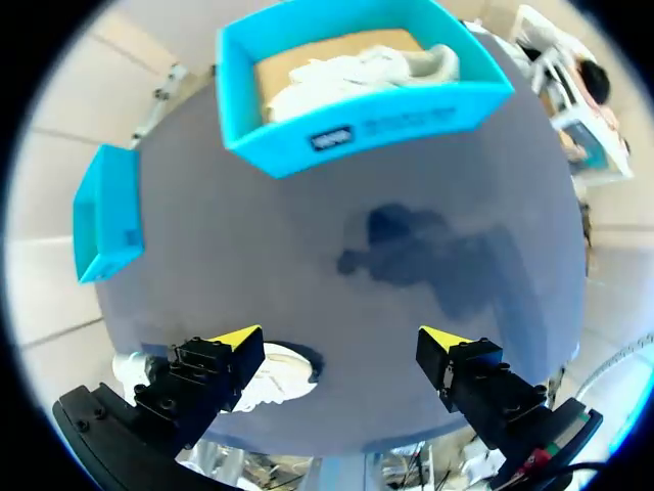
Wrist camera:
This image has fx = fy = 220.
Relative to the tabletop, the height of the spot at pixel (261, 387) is 81 mm.
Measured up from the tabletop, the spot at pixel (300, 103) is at 72 mm.
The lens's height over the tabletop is 324 mm.
